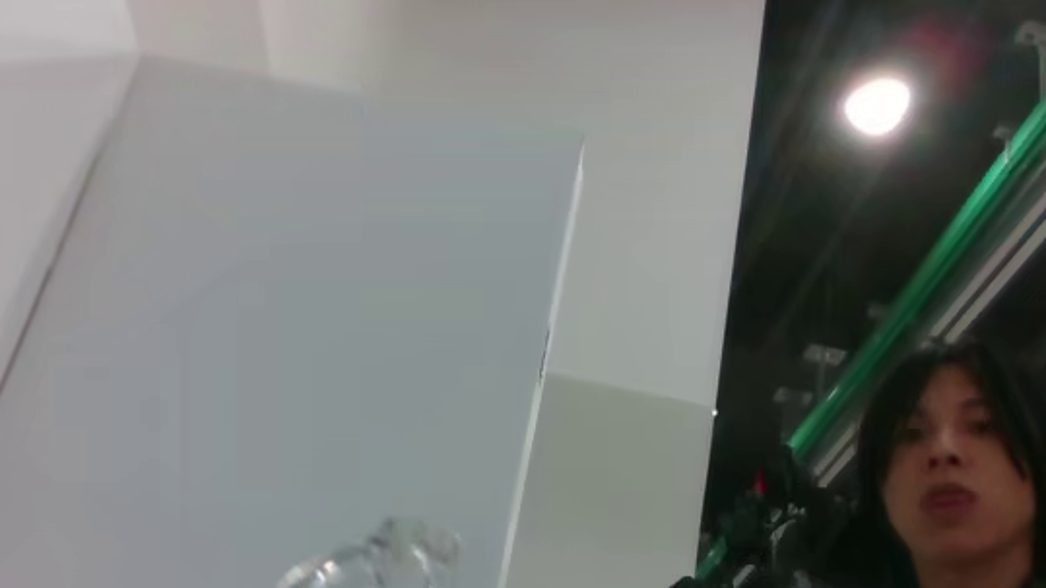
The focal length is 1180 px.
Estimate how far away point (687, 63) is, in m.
2.372
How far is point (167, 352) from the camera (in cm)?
91.1
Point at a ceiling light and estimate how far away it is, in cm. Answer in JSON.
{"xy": [876, 109], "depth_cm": 342.6}
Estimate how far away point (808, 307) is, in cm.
455.8
